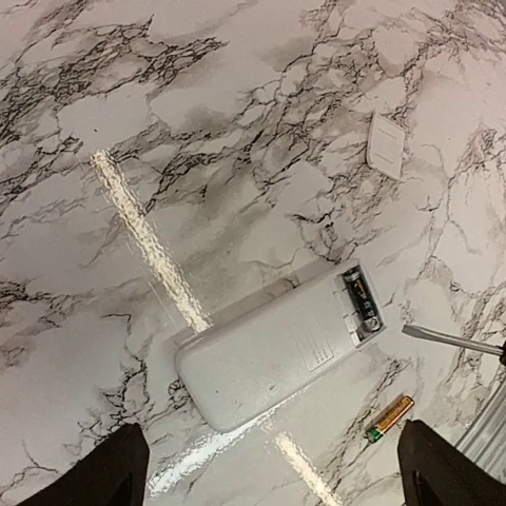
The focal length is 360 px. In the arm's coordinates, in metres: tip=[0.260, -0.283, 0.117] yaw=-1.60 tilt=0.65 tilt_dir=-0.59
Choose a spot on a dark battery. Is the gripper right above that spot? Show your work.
Dark battery: pixel (354, 279)
Spot straight below the gripper: (208, 382)
Error right in the image ~ 0.094 m
Error up in the image ~ 0.055 m
Image right, in the arm's axes = (cos(yaw), sin(yaw)) = (cos(-1.60), sin(-1.60)) = (-0.029, -1.000)
Image up, in the arm's axes = (-sin(yaw), cos(yaw)) = (1.000, -0.029)
Move = error right * image right + error up * image up = 0.094 * (-0.029, -1.000) + 0.055 * (1.000, -0.029) = (0.052, -0.096) m
Target = tip + move = (0.260, -0.283) + (0.052, -0.096) = (0.312, -0.379) m
Length of the move = sqrt(0.052**2 + (-0.096)**2) = 0.109 m
Lined up (within 0.02 m)? 0.109 >= 0.02, so no
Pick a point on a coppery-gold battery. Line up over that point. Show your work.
Coppery-gold battery: pixel (390, 419)
Spot straight below the gripper: (208, 382)
Error right in the image ~ 0.133 m
Error up in the image ~ -0.048 m
Image right, in the arm's axes = (cos(yaw), sin(yaw)) = (cos(-1.60), sin(-1.60)) = (-0.029, -1.000)
Image up, in the arm's axes = (-sin(yaw), cos(yaw)) = (1.000, -0.029)
Move = error right * image right + error up * image up = 0.133 * (-0.029, -1.000) + (-0.048) * (1.000, -0.029) = (-0.052, -0.132) m
Target = tip + move = (0.260, -0.283) + (-0.052, -0.132) = (0.208, -0.415) m
Length of the move = sqrt((-0.052)**2 + (-0.132)**2) = 0.142 m
Already lined up (within 0.02 m)? 0.142 >= 0.02, so no
